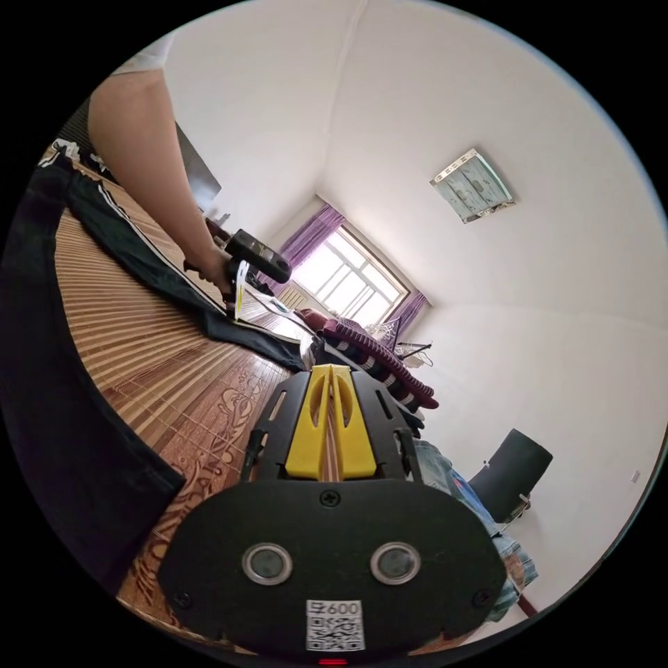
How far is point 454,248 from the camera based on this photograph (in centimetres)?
299.9

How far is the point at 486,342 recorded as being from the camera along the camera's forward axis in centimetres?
294.7

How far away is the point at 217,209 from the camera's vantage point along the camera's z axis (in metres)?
2.017

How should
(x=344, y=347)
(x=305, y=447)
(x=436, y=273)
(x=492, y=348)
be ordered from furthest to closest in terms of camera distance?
(x=436, y=273)
(x=492, y=348)
(x=344, y=347)
(x=305, y=447)

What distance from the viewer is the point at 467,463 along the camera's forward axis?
1.931 meters

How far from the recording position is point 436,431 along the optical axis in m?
2.711

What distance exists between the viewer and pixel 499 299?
119.23 inches

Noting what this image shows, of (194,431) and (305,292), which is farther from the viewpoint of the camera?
(305,292)

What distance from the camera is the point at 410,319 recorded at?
5.114 metres

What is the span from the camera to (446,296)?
172.78 inches

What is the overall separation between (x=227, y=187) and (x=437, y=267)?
13.700 feet

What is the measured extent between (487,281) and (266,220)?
4.520m

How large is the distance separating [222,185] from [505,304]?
5.191m

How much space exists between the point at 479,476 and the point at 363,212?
16.104 feet

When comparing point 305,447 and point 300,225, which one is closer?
point 305,447

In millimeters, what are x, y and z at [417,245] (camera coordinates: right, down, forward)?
(1797, -2019, 3617)

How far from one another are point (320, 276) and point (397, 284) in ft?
6.882

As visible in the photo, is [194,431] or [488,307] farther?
[488,307]

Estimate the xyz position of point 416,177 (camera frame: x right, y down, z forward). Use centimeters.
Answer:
(129.2, -253.0, 221.7)

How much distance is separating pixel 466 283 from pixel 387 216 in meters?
2.166

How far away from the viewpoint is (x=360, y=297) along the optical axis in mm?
5028

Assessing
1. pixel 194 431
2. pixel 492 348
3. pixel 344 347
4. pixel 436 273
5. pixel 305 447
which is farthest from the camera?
pixel 436 273

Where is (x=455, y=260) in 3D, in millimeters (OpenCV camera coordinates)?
(2415, -1579, 3214)
